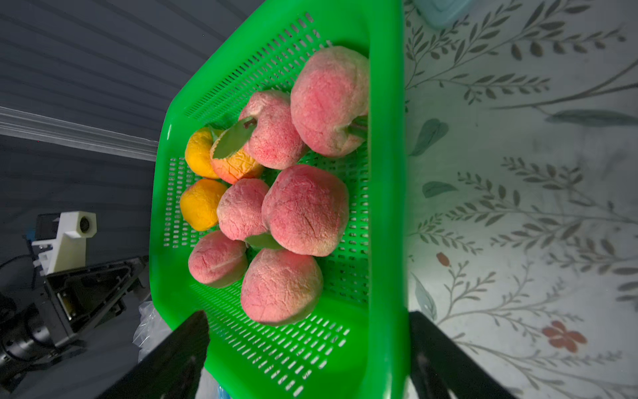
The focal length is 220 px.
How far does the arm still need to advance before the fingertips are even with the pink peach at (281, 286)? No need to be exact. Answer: 2 inches.
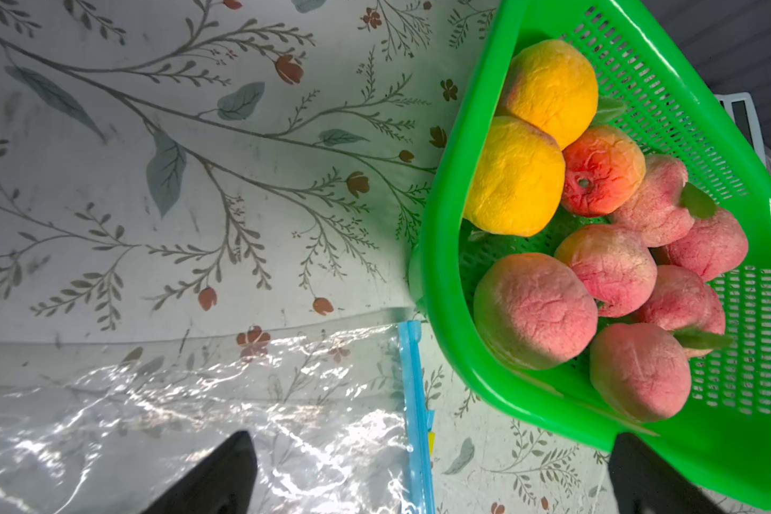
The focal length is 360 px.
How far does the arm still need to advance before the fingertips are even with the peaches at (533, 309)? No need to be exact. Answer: 4 inches.
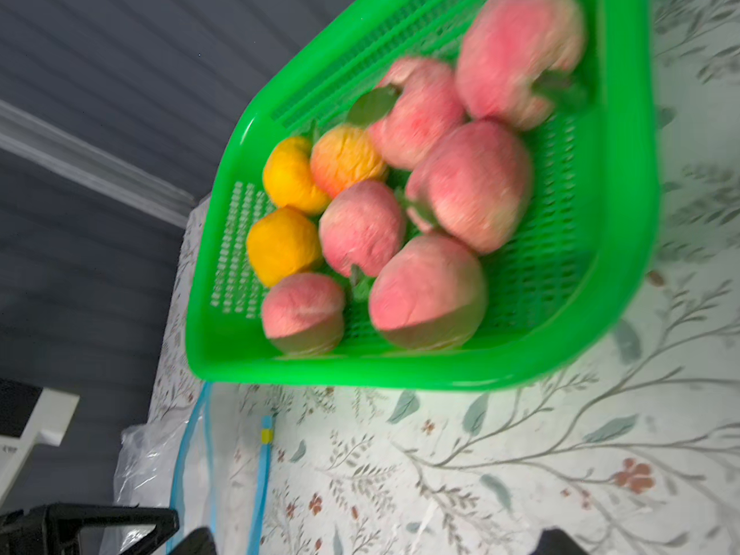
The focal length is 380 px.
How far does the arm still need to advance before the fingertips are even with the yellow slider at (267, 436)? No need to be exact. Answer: 10 inches.
